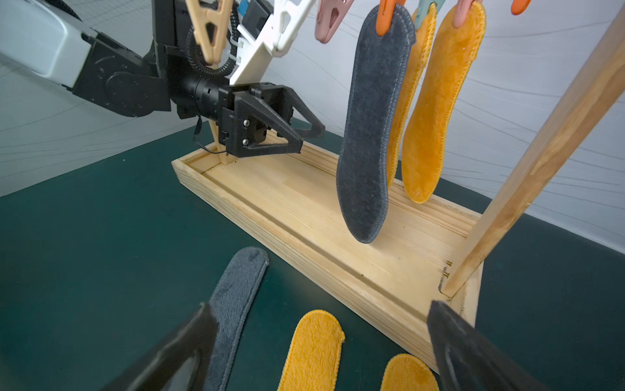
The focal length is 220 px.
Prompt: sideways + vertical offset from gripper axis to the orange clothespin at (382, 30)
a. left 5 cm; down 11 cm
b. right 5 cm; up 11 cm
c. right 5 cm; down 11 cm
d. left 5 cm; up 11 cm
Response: b

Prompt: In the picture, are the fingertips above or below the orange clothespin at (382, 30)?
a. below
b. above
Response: a

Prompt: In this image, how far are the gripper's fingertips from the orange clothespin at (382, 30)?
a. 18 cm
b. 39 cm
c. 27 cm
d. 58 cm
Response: a

